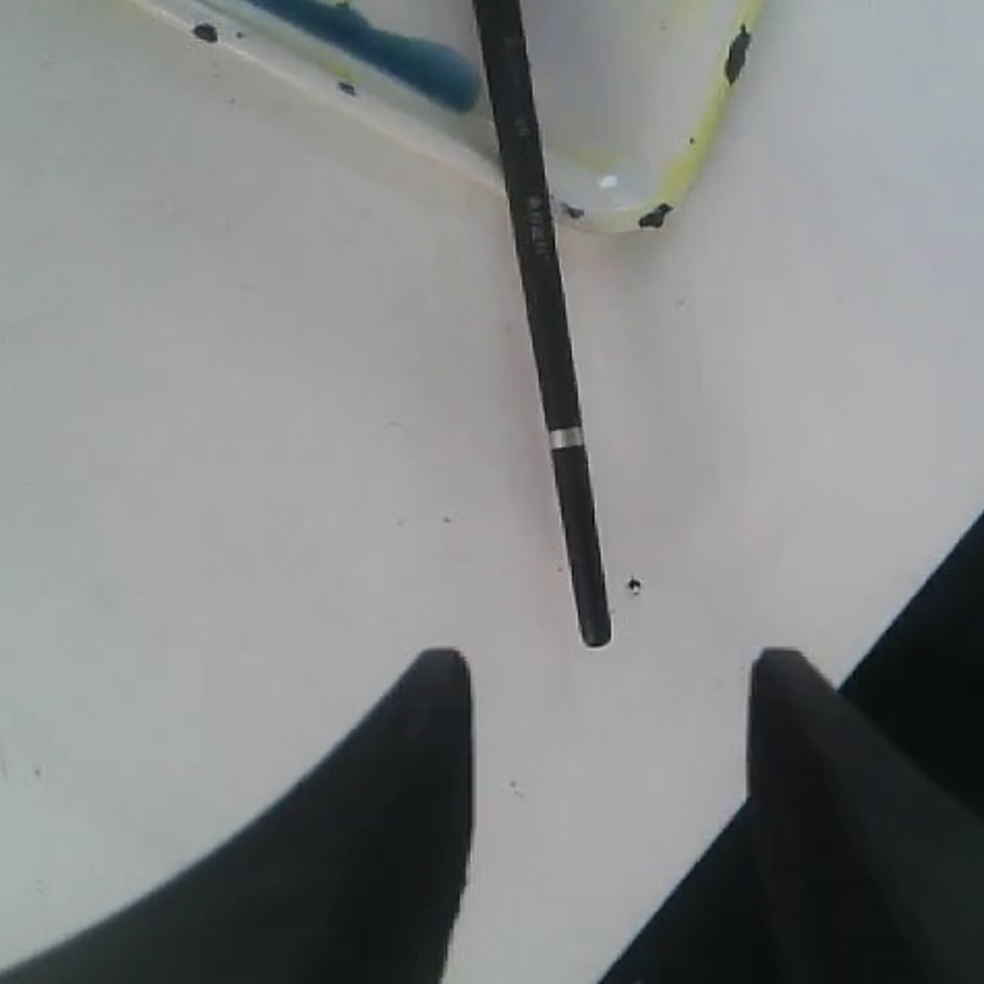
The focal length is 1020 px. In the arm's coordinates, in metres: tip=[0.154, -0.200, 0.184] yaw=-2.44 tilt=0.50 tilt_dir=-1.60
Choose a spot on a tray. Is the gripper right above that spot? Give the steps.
Tray: at (634, 73)
Going straight down, the gripper lands at: (394, 575)
Gap right in the picture ≈ 0.066 m
Gap up in the picture ≈ 0.140 m
Picture right, in the arm's axes = (cos(yaw), sin(yaw)) = (cos(-2.44), sin(-2.44)) = (-0.764, -0.645)
Picture up, in the arm's axes = (-sin(yaw), cos(yaw)) = (0.645, -0.764)
Move = gap right * picture right + gap up * picture up = 0.066 * (-0.764, -0.645) + 0.140 * (0.645, -0.764) = (0.040, -0.150) m
Target = tip + move = (0.154, -0.200) + (0.040, -0.150) = (0.194, -0.350) m
Length of the move = sqrt(0.040^2 + (-0.150)^2) = 0.155 m
Lined up (within 0.02 m)? 0.155 >= 0.02, so no
